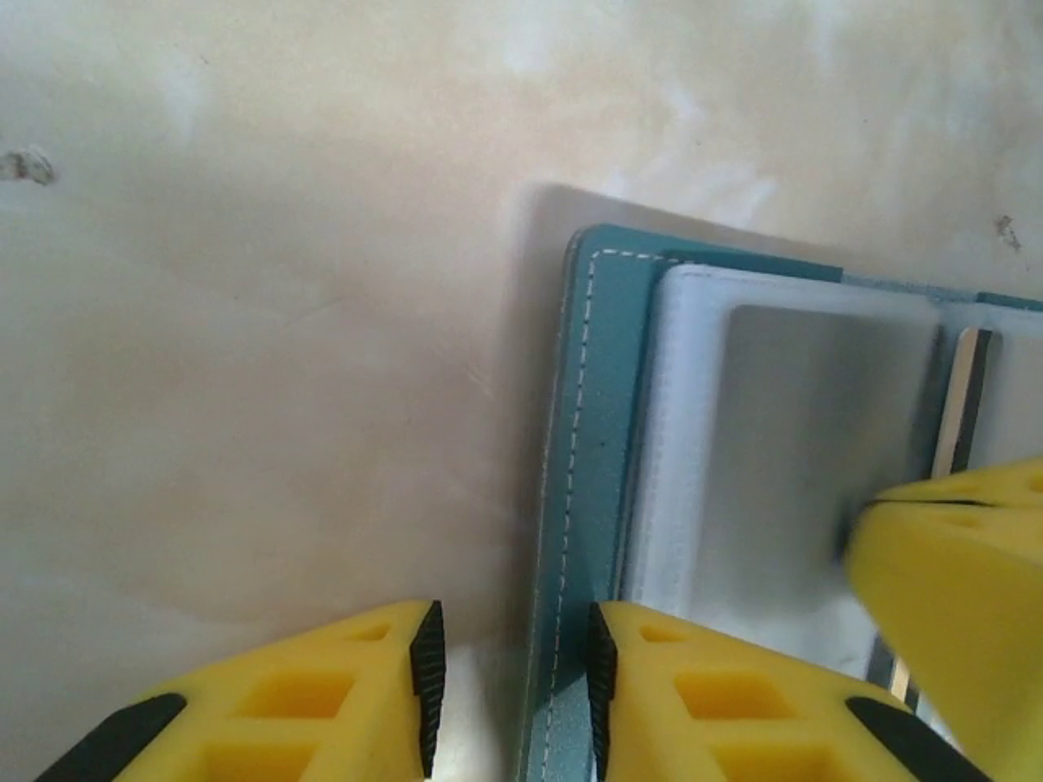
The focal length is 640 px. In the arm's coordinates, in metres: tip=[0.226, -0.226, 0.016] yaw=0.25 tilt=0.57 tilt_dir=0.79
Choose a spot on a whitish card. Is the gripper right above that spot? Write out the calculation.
Whitish card: pixel (783, 440)
Spot straight below the gripper: (516, 630)
Offset right in the picture: about 0.046 m
Offset up in the picture: about 0.024 m
Picture right, in the arm's axes = (cos(yaw), sin(yaw)) = (cos(0.25), sin(0.25)) = (0.969, 0.247)
Picture up, in the arm's axes = (-sin(yaw), cos(yaw)) = (-0.247, 0.969)
Move = offset right * picture right + offset up * picture up = 0.046 * (0.969, 0.247) + 0.024 * (-0.247, 0.969) = (0.039, 0.035) m
Target = tip + move = (0.226, -0.226) + (0.039, 0.035) = (0.265, -0.191) m
Length of the move = sqrt(0.039^2 + 0.035^2) = 0.052 m
Lined up (within 0.02 m)? 0.052 >= 0.02, so no
